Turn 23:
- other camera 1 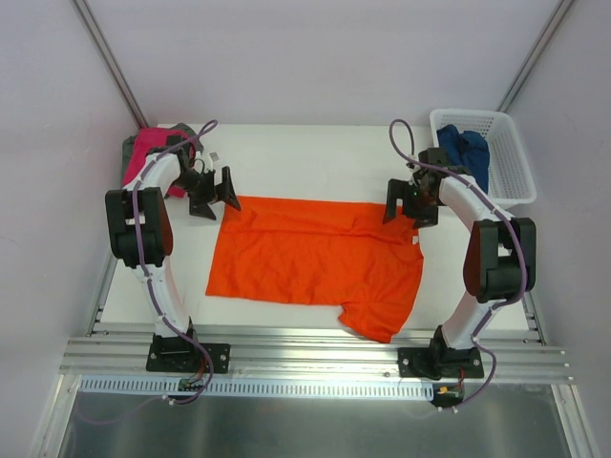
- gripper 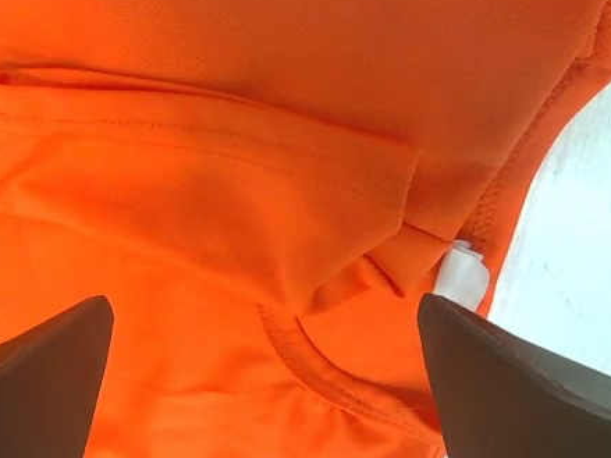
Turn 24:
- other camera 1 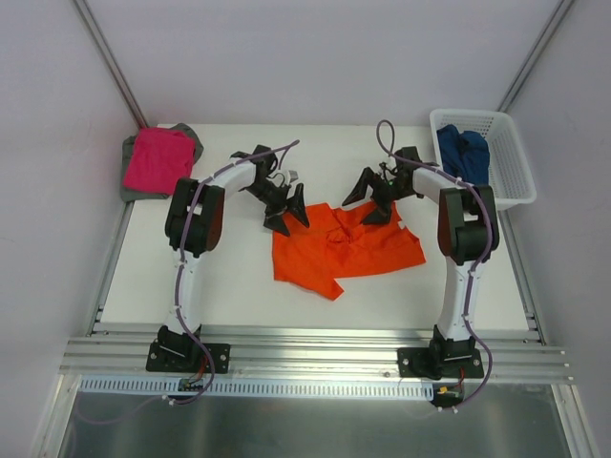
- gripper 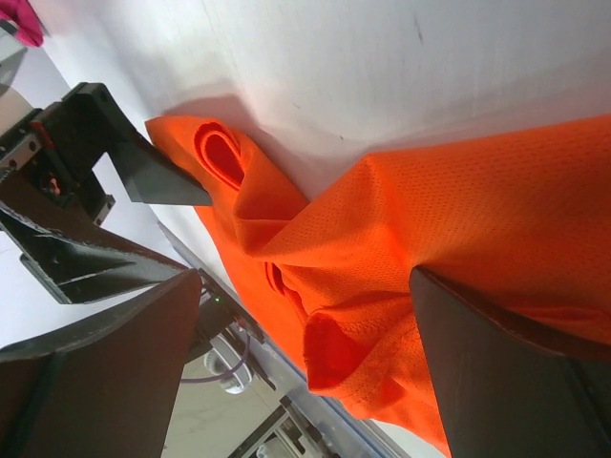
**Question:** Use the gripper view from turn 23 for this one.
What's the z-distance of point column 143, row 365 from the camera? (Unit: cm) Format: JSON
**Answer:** {"estimate_cm": 24.4}

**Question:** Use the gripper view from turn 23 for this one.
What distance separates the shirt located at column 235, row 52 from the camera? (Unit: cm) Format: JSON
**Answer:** {"estimate_cm": 16.3}

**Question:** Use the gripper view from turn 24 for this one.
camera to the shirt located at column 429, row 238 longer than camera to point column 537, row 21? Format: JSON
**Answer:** {"estimate": true}

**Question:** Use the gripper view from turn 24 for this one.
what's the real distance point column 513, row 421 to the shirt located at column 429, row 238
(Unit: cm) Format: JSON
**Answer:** {"estimate_cm": 5.5}

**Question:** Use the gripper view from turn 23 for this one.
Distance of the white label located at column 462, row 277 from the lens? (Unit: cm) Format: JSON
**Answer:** {"estimate_cm": 18.4}

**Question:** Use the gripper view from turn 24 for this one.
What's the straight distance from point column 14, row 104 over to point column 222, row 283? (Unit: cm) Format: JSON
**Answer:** {"estimate_cm": 43.1}

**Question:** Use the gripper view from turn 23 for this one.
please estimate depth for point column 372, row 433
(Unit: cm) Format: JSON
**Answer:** {"estimate_cm": 23.7}

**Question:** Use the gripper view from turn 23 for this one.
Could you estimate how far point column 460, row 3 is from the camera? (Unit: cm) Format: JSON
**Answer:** {"estimate_cm": 14.3}

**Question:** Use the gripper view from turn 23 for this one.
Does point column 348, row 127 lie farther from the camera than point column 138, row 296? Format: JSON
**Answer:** {"estimate": false}

